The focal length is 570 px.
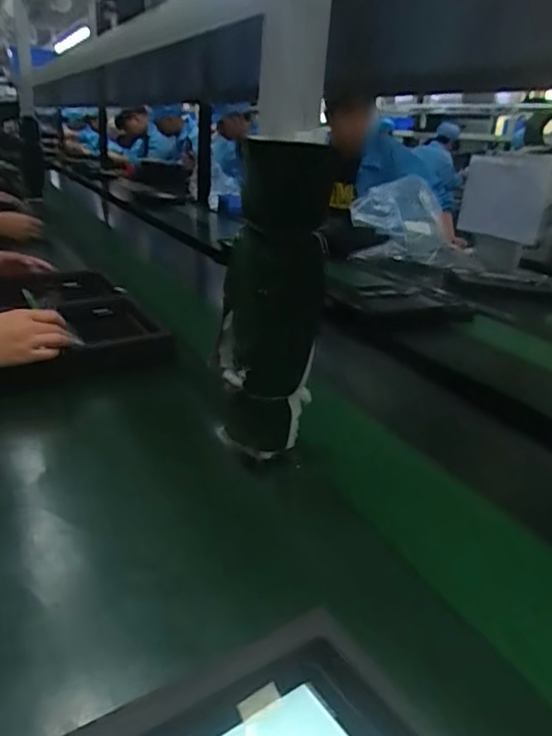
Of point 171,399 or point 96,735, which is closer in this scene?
point 96,735

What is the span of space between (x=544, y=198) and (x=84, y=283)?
1.228 m

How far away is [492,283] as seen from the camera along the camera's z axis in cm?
143.5

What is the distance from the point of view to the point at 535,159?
1509 mm

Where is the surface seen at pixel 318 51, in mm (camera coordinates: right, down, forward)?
(35, -260, 466)

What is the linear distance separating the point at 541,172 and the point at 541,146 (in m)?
0.100

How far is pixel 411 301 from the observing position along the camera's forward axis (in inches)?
46.63

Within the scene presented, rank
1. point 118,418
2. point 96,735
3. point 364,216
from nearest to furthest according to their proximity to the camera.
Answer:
1. point 96,735
2. point 118,418
3. point 364,216

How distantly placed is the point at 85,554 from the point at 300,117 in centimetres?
39.7

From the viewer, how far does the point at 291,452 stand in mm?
568

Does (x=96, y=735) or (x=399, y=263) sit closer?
(x=96, y=735)

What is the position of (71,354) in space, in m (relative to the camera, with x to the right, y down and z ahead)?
(-0.258, -0.017, 0.716)

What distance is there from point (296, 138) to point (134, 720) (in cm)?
41.5

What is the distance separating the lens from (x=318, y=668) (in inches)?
12.88

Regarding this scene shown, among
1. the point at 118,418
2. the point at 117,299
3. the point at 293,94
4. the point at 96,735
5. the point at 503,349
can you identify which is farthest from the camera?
the point at 503,349

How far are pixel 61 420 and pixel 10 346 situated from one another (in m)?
0.113

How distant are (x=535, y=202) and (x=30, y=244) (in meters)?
1.337

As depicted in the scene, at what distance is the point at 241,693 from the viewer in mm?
314

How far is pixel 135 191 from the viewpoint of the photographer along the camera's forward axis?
9.076ft

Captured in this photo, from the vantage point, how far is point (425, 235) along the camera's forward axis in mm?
1673

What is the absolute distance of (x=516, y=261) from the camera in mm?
1670

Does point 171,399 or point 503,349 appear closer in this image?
point 171,399

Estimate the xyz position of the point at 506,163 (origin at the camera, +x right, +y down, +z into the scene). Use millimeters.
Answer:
(629, -559, 1554)
